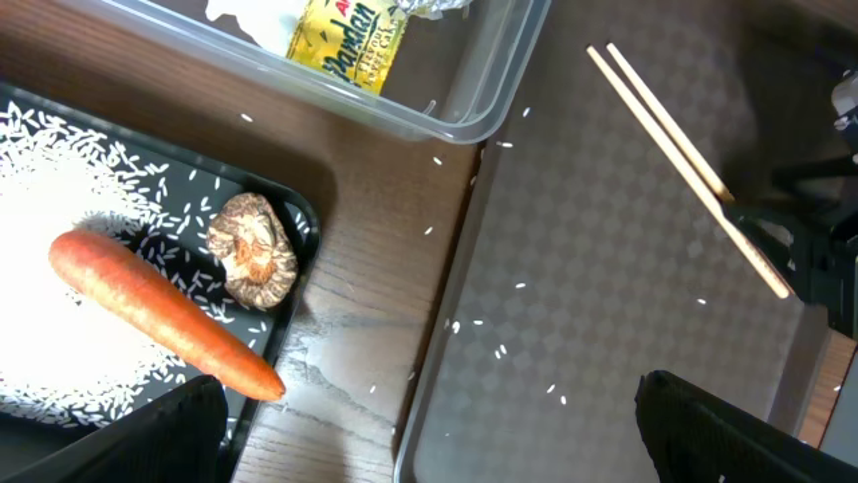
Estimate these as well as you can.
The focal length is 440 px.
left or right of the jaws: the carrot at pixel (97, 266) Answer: Left
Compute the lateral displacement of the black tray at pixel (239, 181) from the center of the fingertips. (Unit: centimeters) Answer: Left: 11.0 centimeters
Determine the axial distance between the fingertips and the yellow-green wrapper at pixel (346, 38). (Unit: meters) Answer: 0.190 meters
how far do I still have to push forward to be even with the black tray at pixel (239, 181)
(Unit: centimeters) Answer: 16.7 centimeters
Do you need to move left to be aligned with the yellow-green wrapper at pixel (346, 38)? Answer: Yes
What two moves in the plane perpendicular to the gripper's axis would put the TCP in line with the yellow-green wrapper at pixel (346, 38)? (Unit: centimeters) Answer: Left: 4.6 centimeters / up: 6.8 centimeters
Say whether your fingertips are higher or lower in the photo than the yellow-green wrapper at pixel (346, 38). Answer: Lower
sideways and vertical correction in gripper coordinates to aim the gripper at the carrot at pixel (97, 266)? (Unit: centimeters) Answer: Left: 16.0 centimeters / down: 2.9 centimeters
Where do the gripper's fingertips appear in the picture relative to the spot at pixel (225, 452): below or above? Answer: Above
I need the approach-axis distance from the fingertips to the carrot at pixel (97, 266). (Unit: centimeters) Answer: 10.9 centimeters
